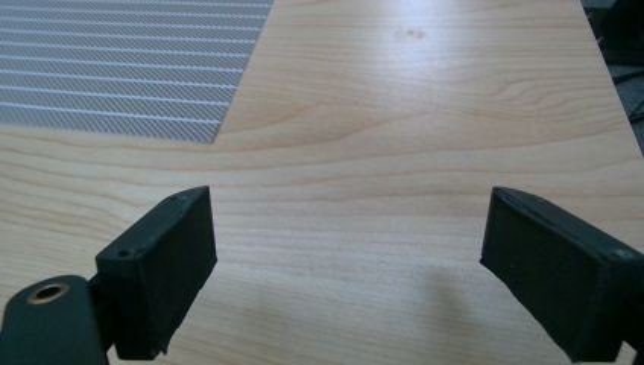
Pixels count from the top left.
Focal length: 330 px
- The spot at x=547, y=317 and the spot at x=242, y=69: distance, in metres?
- 0.173 m
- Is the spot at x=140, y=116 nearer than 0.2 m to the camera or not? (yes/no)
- Yes
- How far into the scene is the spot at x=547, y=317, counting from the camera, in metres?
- 0.072 m
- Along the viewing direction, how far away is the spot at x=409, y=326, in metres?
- 0.111 m
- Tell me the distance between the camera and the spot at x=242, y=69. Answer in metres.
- 0.184 m
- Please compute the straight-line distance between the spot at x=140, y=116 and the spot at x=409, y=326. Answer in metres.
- 0.160 m
